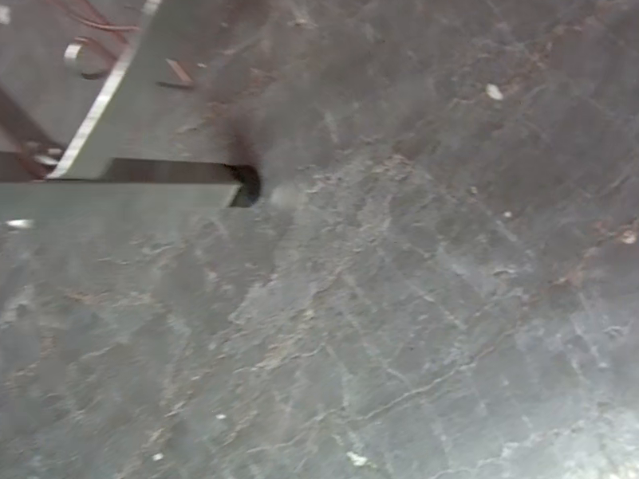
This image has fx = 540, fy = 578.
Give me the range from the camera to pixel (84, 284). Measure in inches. 10.8
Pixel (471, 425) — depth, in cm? 19.0
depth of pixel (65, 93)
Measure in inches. 10.7
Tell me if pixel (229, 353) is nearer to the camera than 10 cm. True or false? false
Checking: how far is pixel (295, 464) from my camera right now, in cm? 22.7
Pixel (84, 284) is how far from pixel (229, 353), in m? 0.080
